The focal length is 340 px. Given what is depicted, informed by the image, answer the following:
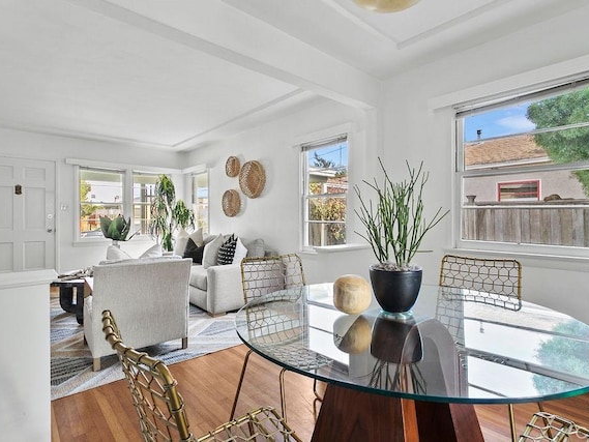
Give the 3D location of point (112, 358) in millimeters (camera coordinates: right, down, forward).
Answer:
(-1458, 1103, 2735)

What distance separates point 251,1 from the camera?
6.98 feet

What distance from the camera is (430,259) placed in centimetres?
295

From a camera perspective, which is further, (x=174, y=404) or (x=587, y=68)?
(x=587, y=68)

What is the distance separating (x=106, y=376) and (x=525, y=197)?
130 inches

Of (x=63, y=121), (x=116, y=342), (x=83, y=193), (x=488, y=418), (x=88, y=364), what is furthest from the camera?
(x=83, y=193)

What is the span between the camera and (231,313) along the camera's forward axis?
3997 millimetres

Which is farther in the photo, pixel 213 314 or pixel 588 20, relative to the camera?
pixel 213 314

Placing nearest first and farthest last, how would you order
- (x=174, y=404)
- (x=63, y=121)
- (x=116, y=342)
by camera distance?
(x=174, y=404)
(x=116, y=342)
(x=63, y=121)

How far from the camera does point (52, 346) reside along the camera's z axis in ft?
9.84

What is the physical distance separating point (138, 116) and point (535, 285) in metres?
4.83

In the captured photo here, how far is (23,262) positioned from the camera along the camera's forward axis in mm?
5320

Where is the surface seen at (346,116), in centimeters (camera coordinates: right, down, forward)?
(58, -116, 372)

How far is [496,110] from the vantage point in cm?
257

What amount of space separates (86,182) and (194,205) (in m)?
1.83

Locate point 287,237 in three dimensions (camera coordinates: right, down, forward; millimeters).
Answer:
(-94, 222, 4515)

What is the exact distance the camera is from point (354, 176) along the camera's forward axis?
12.0ft

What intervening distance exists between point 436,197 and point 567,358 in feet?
6.76

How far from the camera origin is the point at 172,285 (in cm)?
271

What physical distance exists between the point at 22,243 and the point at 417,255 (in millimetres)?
5791

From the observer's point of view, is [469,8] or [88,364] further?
[88,364]

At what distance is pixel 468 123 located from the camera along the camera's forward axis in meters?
2.75

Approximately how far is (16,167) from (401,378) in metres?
6.41
